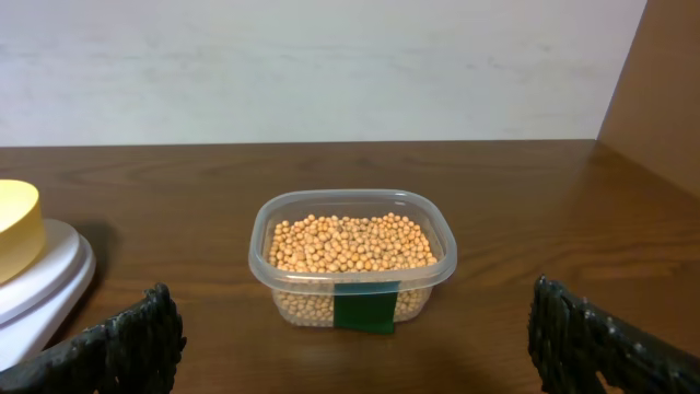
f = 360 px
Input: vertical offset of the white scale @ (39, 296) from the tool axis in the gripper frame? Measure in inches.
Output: The gripper should go 4.4 inches down.
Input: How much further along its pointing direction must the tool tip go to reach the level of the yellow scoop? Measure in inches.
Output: 6.3 inches in the pointing direction.
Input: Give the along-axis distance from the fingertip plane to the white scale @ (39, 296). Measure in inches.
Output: It's 5.5 inches.
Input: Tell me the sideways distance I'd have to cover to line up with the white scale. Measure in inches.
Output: About 9.3 inches to the left, I think.
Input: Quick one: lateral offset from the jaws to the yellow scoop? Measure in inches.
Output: From here, 9.9 inches to the left.
